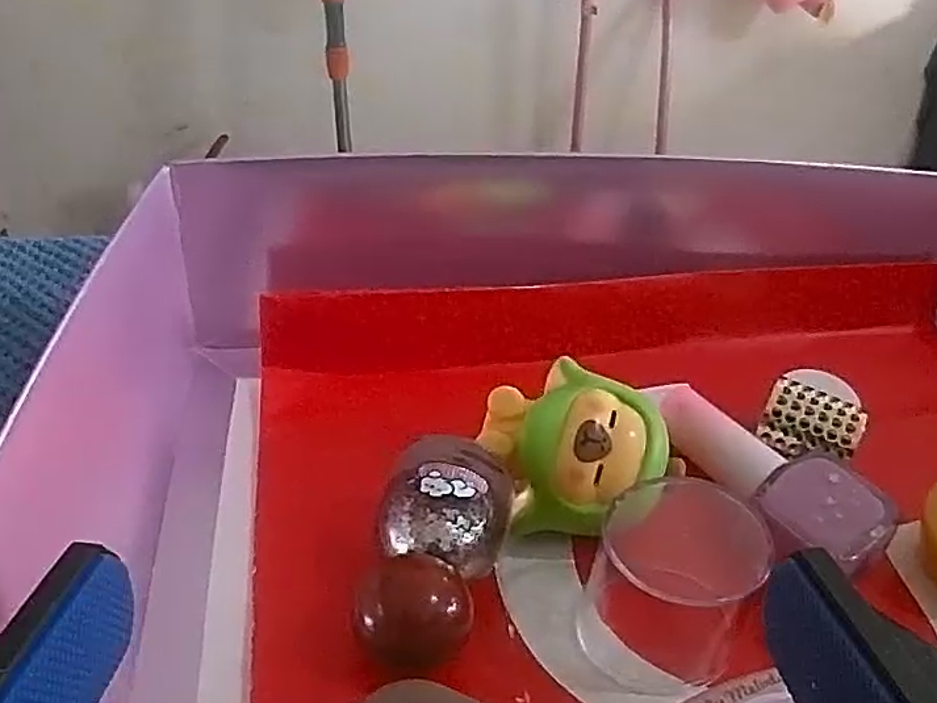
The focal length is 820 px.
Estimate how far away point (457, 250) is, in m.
0.253
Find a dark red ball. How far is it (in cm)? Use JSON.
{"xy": [409, 601], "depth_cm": 16.1}
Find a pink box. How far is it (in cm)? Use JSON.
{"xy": [124, 422], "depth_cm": 18.6}
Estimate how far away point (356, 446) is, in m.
0.229
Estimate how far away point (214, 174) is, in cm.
23.4
